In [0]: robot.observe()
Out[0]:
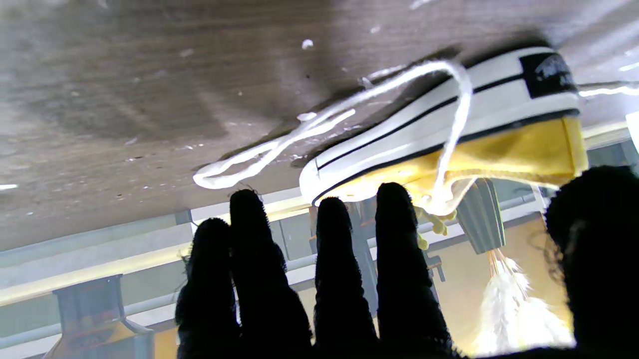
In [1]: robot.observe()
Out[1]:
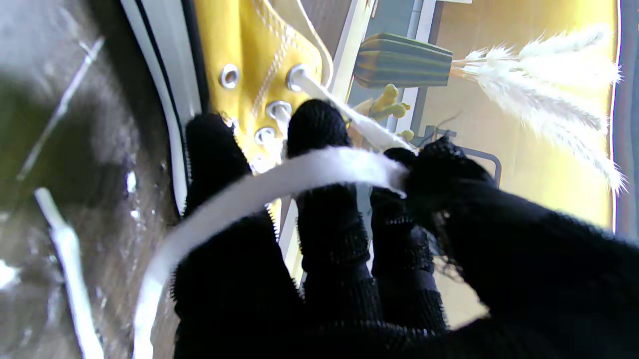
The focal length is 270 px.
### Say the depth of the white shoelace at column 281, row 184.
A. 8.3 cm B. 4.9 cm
A

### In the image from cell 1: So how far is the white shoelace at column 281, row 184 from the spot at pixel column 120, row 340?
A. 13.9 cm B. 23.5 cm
A

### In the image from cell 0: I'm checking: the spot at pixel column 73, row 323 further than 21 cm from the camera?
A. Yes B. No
A

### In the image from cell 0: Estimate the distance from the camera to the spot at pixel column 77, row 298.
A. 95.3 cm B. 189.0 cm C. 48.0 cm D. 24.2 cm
C

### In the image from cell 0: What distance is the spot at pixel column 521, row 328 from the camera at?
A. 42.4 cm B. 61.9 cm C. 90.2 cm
B

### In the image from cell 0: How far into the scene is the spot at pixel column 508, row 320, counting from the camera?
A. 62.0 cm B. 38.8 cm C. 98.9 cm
A

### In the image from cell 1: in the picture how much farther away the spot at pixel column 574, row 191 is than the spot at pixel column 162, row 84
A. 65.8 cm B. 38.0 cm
B

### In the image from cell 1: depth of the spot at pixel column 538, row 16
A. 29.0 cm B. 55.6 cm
B

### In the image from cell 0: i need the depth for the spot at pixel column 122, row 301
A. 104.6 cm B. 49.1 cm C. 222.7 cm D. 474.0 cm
B

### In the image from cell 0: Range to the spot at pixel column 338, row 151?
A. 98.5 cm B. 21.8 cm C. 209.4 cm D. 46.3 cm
B

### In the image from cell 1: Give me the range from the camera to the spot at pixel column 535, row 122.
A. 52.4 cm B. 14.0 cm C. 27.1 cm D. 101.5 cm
A

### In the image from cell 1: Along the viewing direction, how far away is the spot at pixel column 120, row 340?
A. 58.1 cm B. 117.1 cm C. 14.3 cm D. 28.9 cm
C

